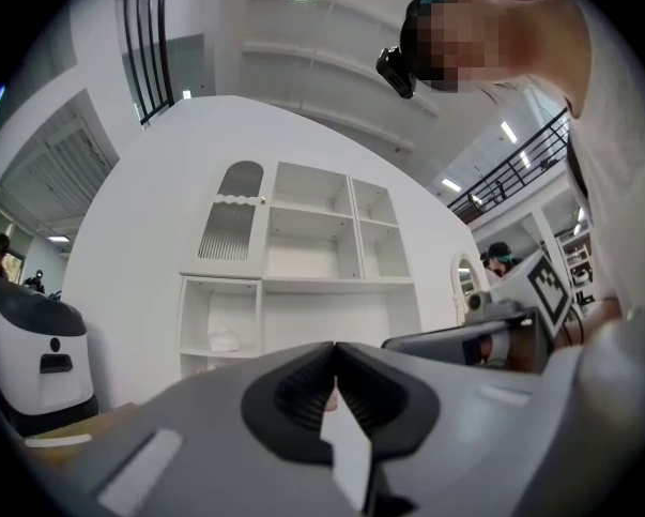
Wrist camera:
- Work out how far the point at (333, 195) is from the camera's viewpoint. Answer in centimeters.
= 103.8
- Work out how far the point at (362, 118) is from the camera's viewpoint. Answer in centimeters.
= 370.3
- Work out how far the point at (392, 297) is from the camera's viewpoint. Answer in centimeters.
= 88.1
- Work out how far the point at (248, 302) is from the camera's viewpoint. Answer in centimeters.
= 72.4
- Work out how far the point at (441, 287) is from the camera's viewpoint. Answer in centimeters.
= 111.9
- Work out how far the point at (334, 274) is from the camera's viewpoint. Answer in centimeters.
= 90.3
